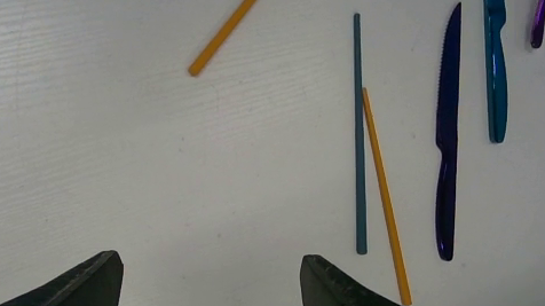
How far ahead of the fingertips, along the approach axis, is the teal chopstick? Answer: About 0.186m.
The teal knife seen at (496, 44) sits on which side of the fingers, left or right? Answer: Right.
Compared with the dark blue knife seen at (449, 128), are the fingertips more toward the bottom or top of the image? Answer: Bottom.
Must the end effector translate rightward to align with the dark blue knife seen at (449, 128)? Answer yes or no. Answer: Yes.
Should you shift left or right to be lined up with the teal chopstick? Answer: Right.
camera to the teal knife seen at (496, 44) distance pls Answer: About 0.374m.
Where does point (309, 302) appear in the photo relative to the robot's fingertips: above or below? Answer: Below.
